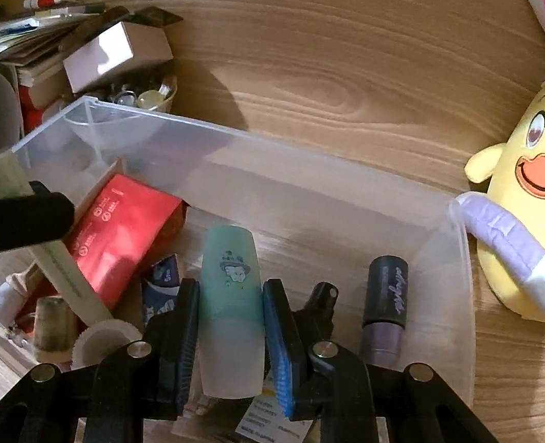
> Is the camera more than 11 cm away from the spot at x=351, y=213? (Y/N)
Y
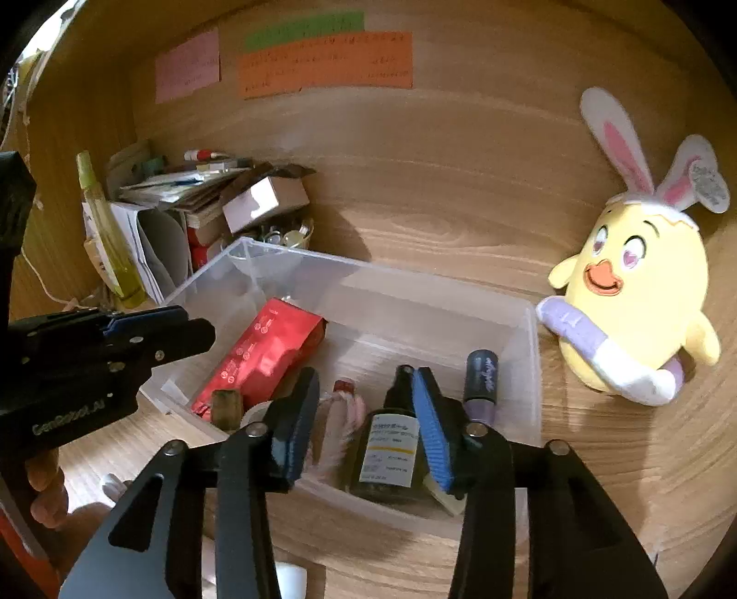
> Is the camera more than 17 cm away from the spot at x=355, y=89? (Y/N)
Y
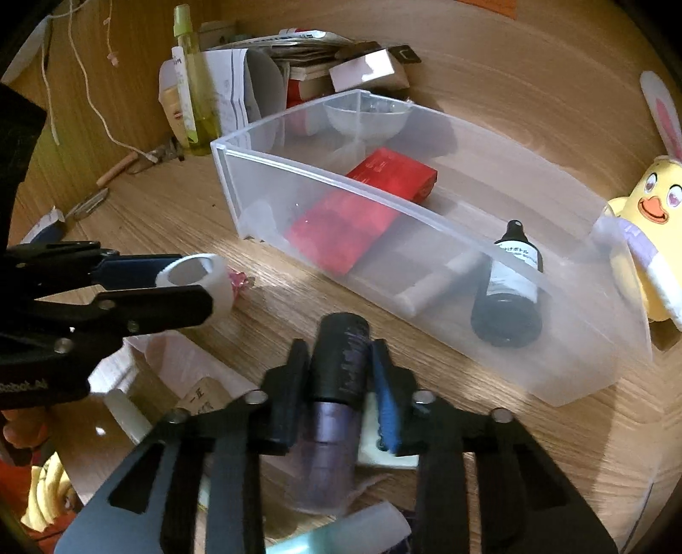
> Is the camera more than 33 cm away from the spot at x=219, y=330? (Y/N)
N
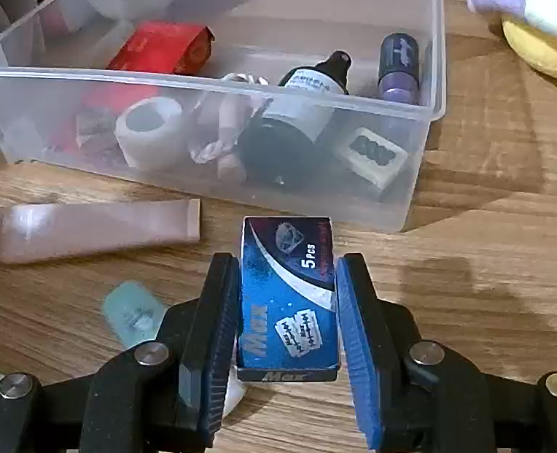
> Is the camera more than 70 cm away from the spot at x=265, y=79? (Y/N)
N
